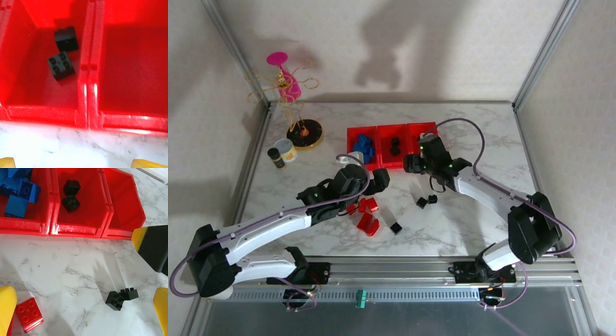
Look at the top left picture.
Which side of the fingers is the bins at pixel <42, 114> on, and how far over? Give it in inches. Should be 1.5 inches to the left.
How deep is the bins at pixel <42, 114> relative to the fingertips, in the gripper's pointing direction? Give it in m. Approximately 0.112 meters.
